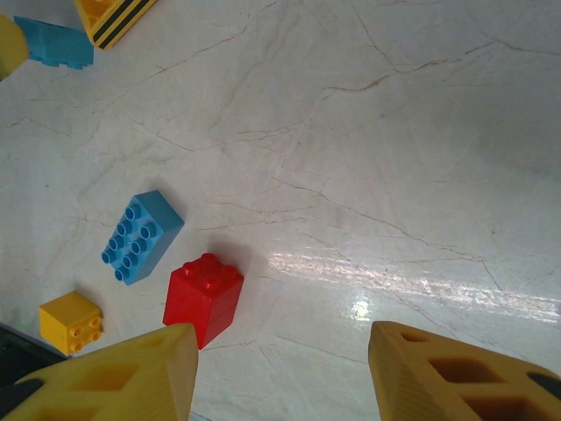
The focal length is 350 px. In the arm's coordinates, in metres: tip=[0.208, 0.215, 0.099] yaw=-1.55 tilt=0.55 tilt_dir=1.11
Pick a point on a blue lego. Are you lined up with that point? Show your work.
Blue lego: pixel (149, 225)
Going straight down, the gripper lands at: (367, 247)
Gap right in the picture ≈ -0.129 m
Gap up in the picture ≈ 0.002 m
Picture right, in the arm's axes = (cos(yaw), sin(yaw)) = (cos(-1.55), sin(-1.55)) = (0.021, -1.000)
Picture up, in the arm's axes = (-sin(yaw), cos(yaw)) = (1.000, 0.021)
Move = gap right × picture right + gap up × picture up = -0.129 × (0.021, -1.000) + 0.002 × (1.000, 0.021) = (-0.001, 0.129) m
Goal = tip + move = (0.208, 0.215) + (-0.001, 0.129) = (0.207, 0.344) m
Distance to move = √((-0.001)² + 0.129²) = 0.129 m
Lined up (within 0.02 m)? 0.129 ≥ 0.02, so no
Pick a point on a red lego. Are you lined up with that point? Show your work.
Red lego: pixel (205, 287)
Going straight down, the gripper lands at: (367, 247)
Gap right in the picture ≈ -0.083 m
Gap up in the picture ≈ -0.027 m
Picture right, in the arm's axes = (cos(yaw), sin(yaw)) = (cos(-1.55), sin(-1.55)) = (0.021, -1.000)
Picture up, in the arm's axes = (-sin(yaw), cos(yaw)) = (1.000, 0.021)
Move = gap right × picture right + gap up × picture up = -0.083 × (0.021, -1.000) + (-0.027) × (1.000, 0.021) = (-0.029, 0.082) m
Goal = tip + move = (0.208, 0.215) + (-0.029, 0.082) = (0.179, 0.297) m
Distance to move = √((-0.029)² + 0.082²) = 0.087 m
Lined up (within 0.02 m)? 0.087 ≥ 0.02, so no
